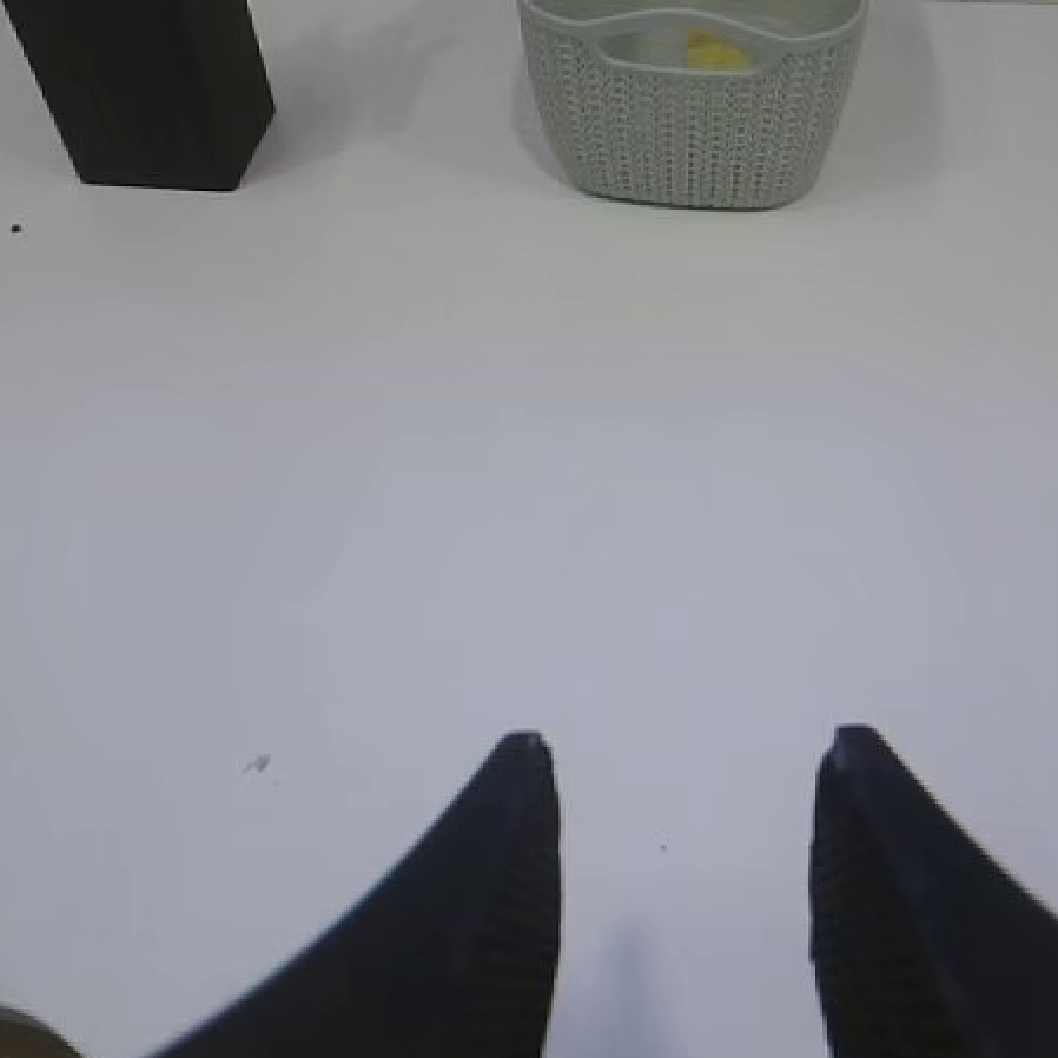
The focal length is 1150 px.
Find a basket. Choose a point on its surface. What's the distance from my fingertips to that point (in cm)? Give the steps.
Where the fingertips would meet: at (682, 763), depth ≈ 12.1 cm
Basket: at (649, 128), depth ≈ 50.6 cm
Forward = object depth − fingertip depth = 50.6 − 12.1 = 38.5 cm
Right of the fingertips ≈ -1.8 cm
Down from the fingertips ≈ -19.7 cm
Total distance = √(forward² + right² + down²) = √(38.5² + (-1.8)² + (-19.7)²) = 43.3 cm
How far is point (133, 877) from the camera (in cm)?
33.2
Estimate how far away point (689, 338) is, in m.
0.485
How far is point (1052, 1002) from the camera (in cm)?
7.1
